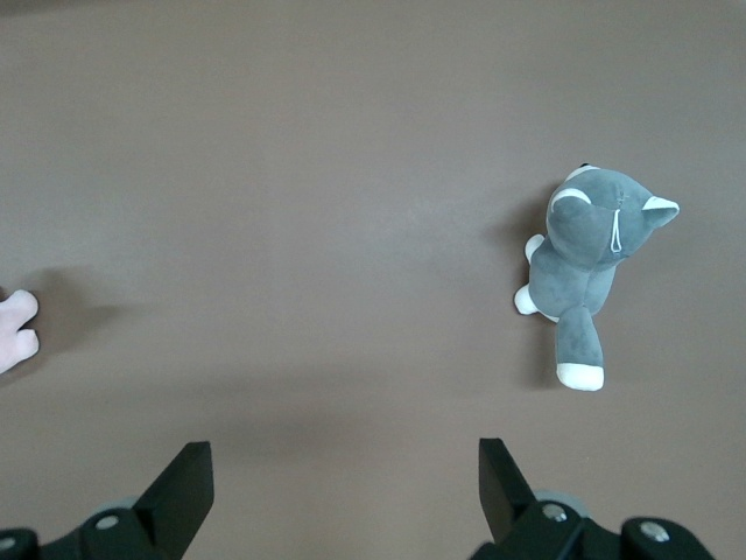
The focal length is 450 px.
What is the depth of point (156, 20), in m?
0.64
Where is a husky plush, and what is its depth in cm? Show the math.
Pixel: (602, 215)
Endpoints: (556, 333), (625, 175)
Apparent size = √((625 - 556)² + (333 - 175)²) = 172 px
Physical size ≈ 20.1 cm
Distance = focal length × physical size / apparent size = 450 × 20.1 / 172 = 52.6 cm
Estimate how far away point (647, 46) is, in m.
0.64
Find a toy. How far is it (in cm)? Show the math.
Pixel: (19, 344)
Endpoints: (19, 291), (19, 361)
Apparent size = 361 - 291 = 70 px
Physical size ≈ 9.5 cm
Distance = focal length × physical size / apparent size = 450 × 9.5 / 70 = 61.1 cm
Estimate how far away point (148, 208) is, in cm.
63.3
